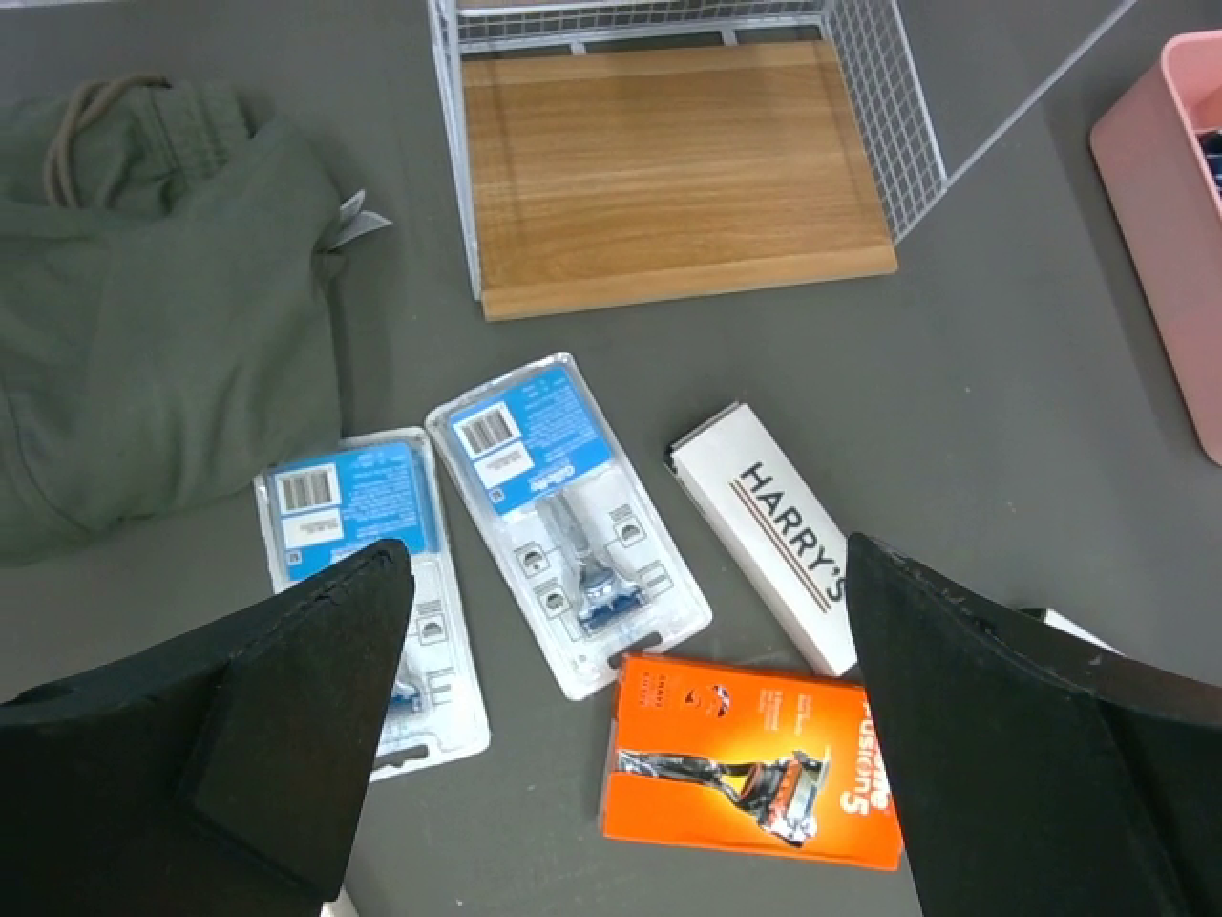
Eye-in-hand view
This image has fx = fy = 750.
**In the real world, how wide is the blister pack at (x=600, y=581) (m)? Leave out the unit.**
0.101

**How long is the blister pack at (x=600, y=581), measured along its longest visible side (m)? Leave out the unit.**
0.185

